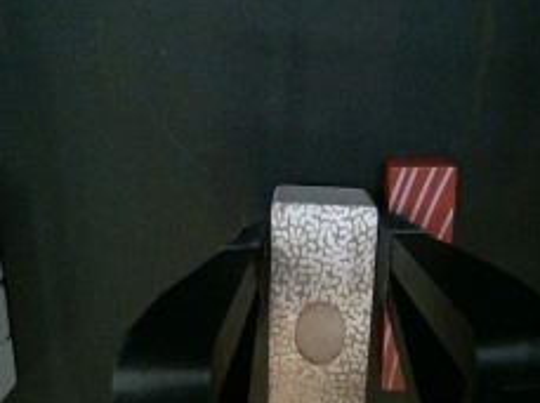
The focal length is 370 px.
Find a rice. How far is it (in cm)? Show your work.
Location: (328, 333)
Opposite edges: (272, 313), (371, 315)
Size in the image = sqrt((371 - 272)^2 + (315 - 313)^2) = 99 px
Real size ≈ 3.5 cm
Depth = focal length * real size / size in the image = 370 * 3.5 / 99 = 13.1 cm
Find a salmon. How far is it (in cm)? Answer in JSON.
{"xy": [427, 201], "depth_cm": 13.2}
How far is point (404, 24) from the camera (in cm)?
13.1
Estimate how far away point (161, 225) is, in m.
0.16
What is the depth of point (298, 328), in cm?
13.0
